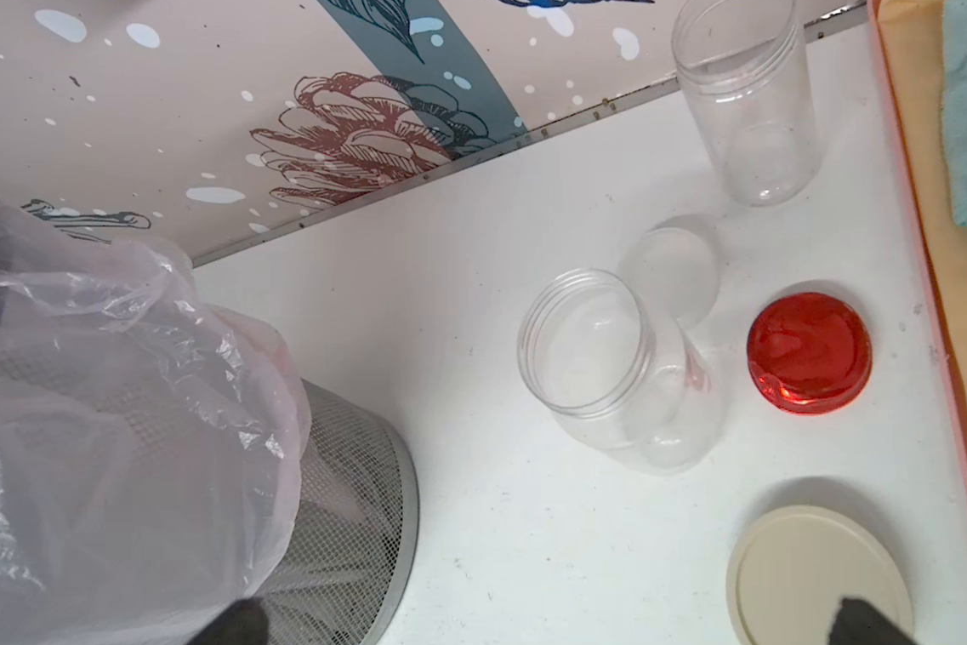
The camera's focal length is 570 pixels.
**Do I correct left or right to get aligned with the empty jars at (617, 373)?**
right

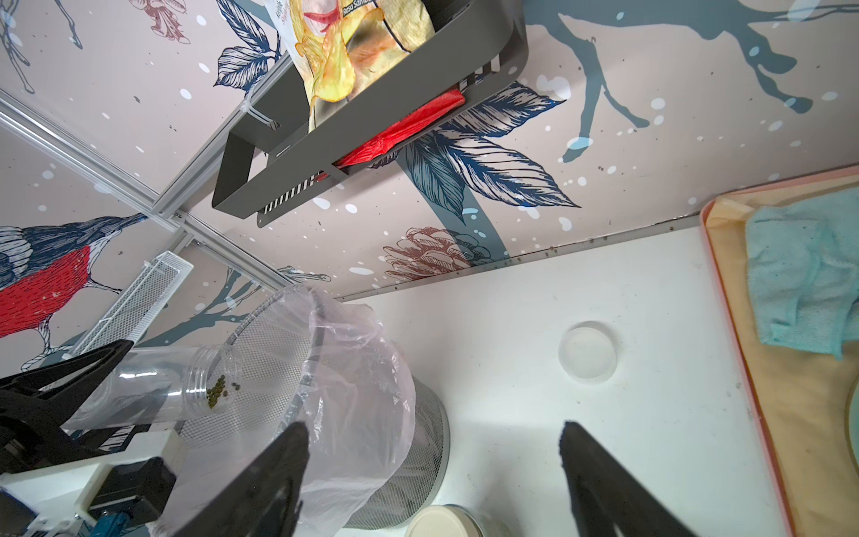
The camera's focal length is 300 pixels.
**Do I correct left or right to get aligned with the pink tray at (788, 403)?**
right

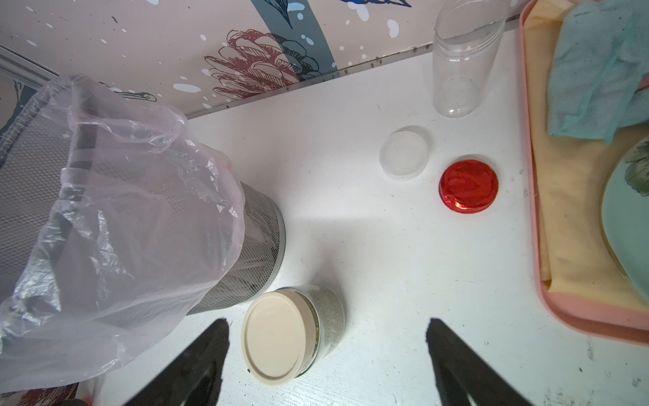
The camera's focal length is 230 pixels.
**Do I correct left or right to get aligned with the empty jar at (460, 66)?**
right

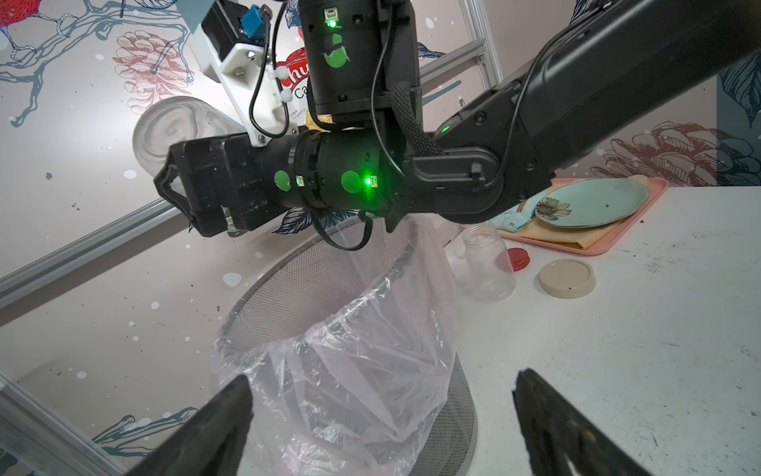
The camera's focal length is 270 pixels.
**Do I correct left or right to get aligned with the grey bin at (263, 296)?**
left

